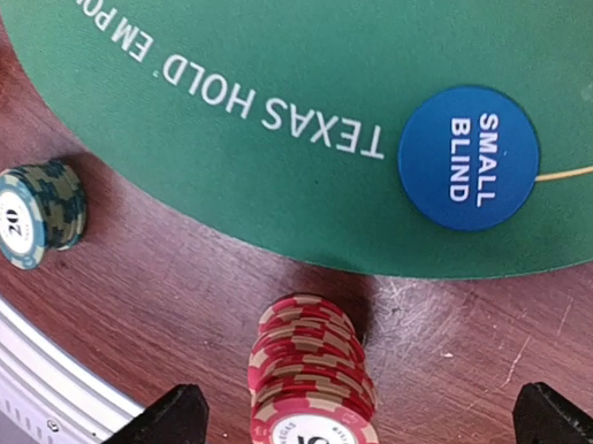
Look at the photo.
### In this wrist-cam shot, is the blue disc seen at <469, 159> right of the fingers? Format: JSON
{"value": true}

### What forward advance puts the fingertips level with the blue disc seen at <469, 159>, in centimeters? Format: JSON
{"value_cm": 5.8}

